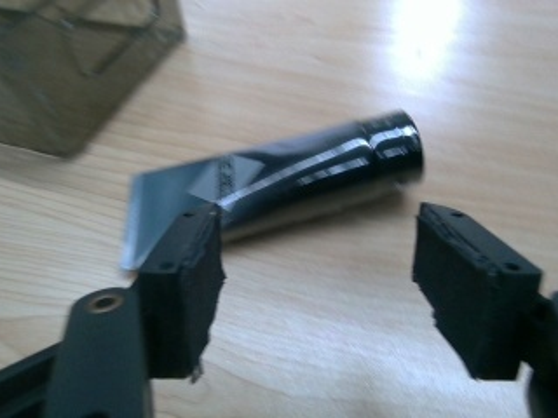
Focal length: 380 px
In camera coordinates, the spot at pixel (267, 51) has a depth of 28 centimetres.
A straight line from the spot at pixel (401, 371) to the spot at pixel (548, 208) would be 11 centimetres long.
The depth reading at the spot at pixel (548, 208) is 18 centimetres.
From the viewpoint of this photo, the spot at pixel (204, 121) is 24 centimetres away.
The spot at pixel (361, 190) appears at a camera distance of 17 centimetres.
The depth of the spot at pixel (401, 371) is 14 centimetres.
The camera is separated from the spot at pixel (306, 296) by 16 centimetres.
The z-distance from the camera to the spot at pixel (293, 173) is 17 centimetres.
